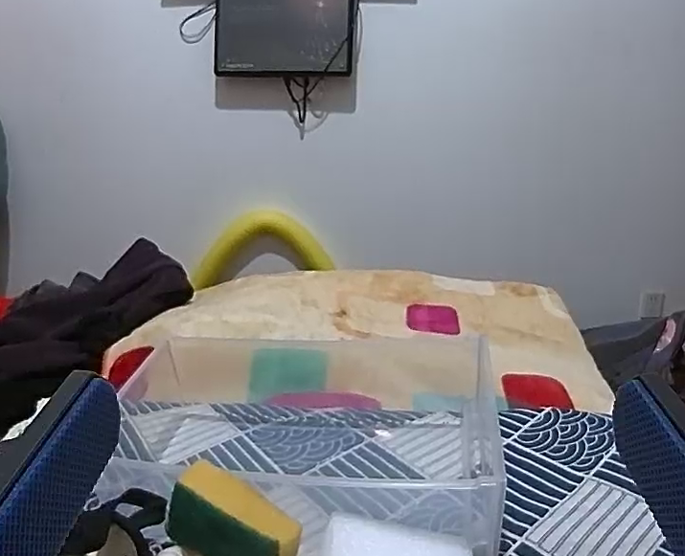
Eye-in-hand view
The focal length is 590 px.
proximity winner the blue patterned tablecloth at pixel (610, 549) vs the surface at (85, 97):
blue patterned tablecloth at pixel (610, 549)
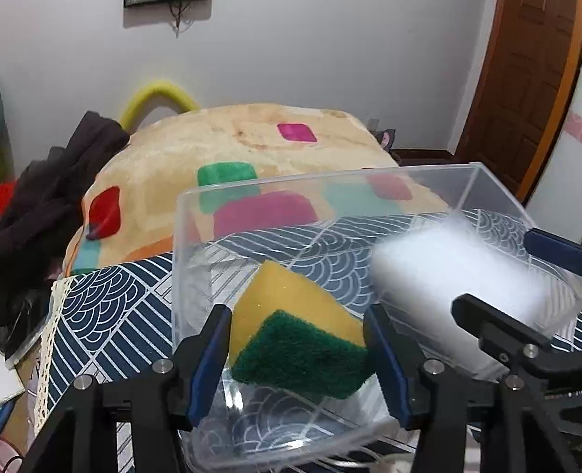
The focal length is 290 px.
proximity winner the surface at (217, 138) vs the yellow-and-green scouring sponge at pixel (299, 334):
yellow-and-green scouring sponge at pixel (299, 334)
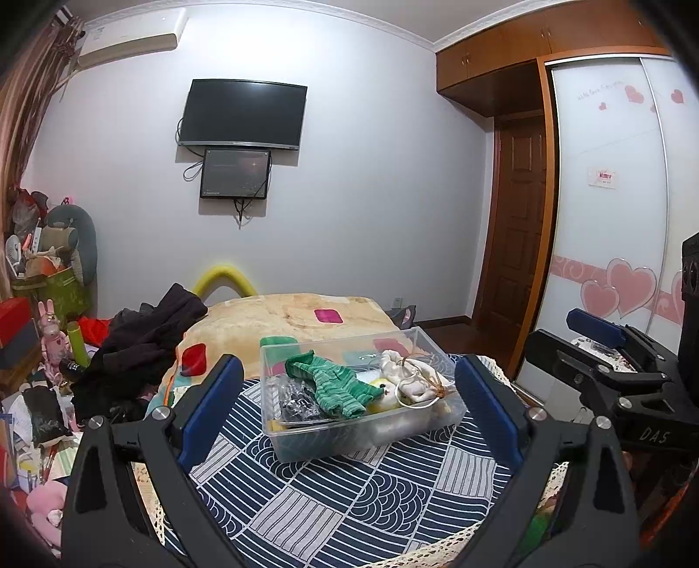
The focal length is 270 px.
proximity winner the navy patterned cloth at pixel (350, 498) vs the white drawstring pouch at pixel (406, 376):
navy patterned cloth
